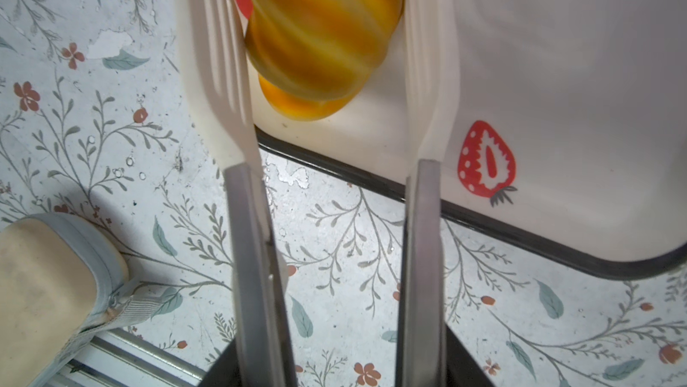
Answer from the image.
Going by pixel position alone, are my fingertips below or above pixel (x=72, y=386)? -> Above.
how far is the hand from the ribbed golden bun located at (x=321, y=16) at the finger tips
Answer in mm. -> About 103 mm.
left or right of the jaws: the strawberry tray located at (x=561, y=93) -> Right.
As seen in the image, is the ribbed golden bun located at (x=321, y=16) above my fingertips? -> Yes.
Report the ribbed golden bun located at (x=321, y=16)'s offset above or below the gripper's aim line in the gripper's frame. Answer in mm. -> Up by 85 mm.
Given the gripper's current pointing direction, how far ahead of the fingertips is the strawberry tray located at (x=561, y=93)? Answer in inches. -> About 3.3 in.
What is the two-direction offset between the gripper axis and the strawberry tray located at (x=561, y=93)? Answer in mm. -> Right by 113 mm, up by 52 mm.
